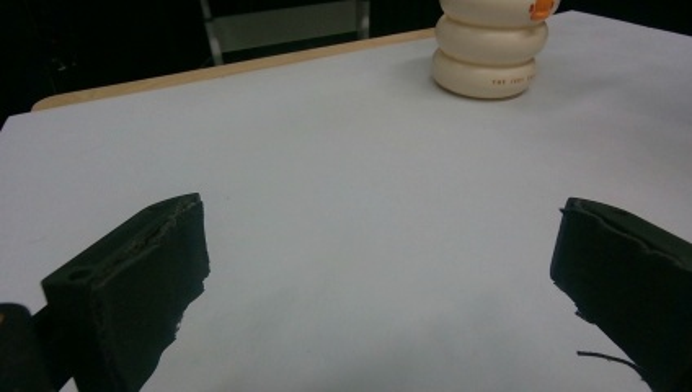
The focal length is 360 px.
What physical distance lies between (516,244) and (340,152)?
14.1cm

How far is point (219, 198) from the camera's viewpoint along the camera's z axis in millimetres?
237

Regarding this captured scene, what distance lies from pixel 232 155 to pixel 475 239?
0.613 ft

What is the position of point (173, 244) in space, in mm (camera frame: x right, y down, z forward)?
(-36, 10, 73)

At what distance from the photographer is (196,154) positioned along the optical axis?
0.278m

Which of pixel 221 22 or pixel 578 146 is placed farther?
pixel 221 22

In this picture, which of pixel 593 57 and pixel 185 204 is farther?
pixel 593 57

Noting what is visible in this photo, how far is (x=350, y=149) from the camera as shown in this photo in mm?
280

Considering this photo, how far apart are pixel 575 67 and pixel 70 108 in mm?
542

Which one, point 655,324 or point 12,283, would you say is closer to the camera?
point 655,324

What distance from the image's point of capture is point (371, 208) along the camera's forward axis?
227 millimetres

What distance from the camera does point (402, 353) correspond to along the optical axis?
155 mm

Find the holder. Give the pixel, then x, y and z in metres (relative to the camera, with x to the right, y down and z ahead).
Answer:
(488, 49), at (0.126, -0.130, 0.312)

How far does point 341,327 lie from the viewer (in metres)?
0.165

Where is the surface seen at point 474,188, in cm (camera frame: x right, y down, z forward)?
(8.7, -0.5, 24.1)

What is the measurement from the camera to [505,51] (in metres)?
0.309

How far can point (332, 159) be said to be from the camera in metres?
0.270

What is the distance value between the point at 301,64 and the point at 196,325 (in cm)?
34.4
